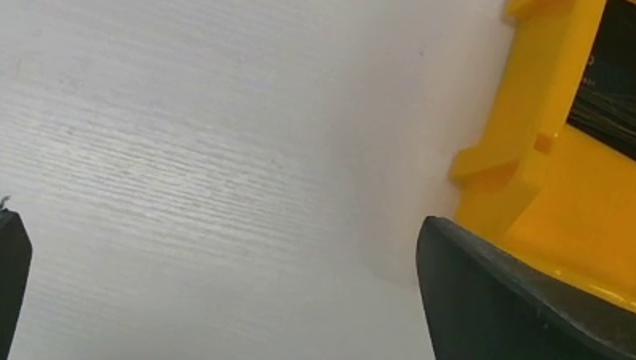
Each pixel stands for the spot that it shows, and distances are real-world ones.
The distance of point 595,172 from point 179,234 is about 20.6 centimeters.
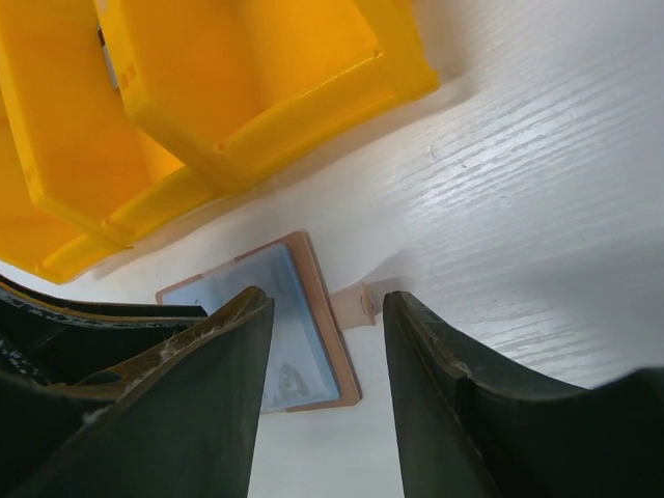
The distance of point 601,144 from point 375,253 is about 11.4 centimeters.
